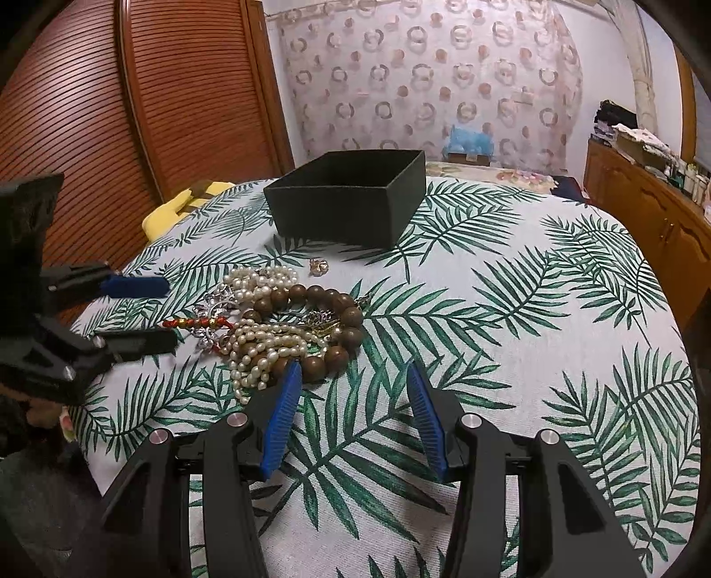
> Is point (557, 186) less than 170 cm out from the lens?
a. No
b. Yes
b. Yes
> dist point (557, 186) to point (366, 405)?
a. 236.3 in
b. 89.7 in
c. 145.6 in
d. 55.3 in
d. 55.3 in
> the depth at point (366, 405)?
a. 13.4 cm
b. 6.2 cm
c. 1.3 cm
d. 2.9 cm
a. 13.4 cm
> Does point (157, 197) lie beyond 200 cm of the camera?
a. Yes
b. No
b. No
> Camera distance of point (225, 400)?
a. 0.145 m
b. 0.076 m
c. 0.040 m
a. 0.145 m
